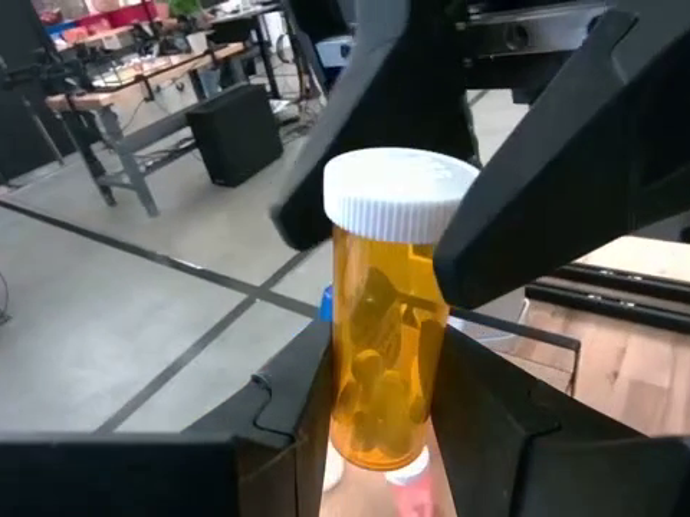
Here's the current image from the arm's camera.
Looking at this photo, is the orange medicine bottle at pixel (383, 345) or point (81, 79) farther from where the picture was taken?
point (81, 79)
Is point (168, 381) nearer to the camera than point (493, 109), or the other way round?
point (168, 381)
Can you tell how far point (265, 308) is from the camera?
208 cm
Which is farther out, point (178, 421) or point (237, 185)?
point (237, 185)
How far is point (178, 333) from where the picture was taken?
206 cm
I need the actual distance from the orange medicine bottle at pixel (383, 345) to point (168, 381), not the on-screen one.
193 cm
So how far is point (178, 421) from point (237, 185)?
197 cm
